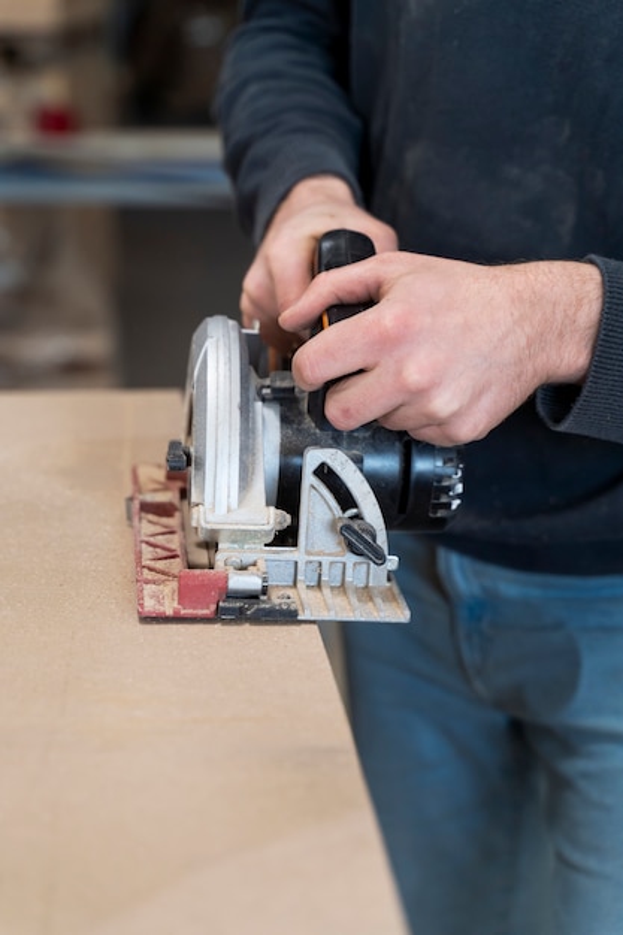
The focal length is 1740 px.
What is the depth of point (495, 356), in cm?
85.1
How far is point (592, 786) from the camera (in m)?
0.972
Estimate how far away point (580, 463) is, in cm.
99.3
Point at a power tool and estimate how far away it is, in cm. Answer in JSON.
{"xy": [281, 493], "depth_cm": 89.0}
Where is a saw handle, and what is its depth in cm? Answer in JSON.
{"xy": [326, 260], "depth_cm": 90.5}
